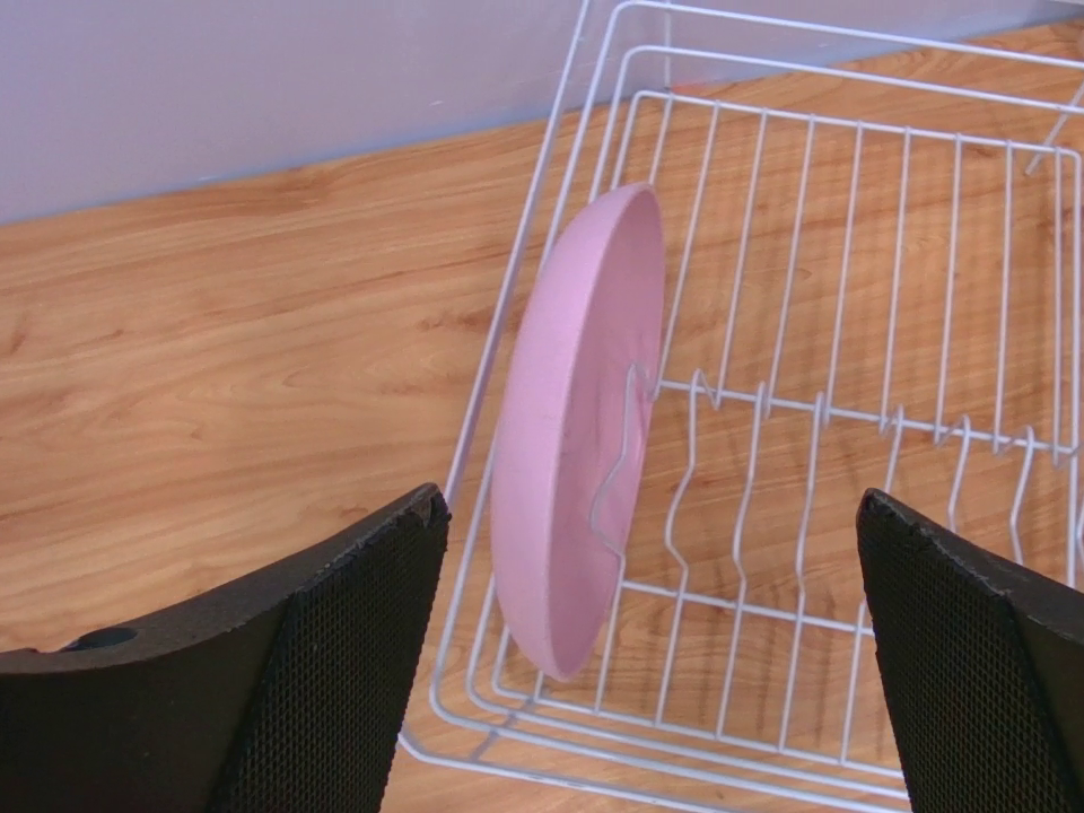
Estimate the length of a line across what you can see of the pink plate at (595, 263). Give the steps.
Physical size ≈ 15.9 cm
Opposite edges: (534, 663), (611, 192)
Size in the image = √((611 − 534)² + (663 − 192)²) = 477 px
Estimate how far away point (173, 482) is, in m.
0.409
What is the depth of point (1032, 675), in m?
0.079
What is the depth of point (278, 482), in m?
0.408
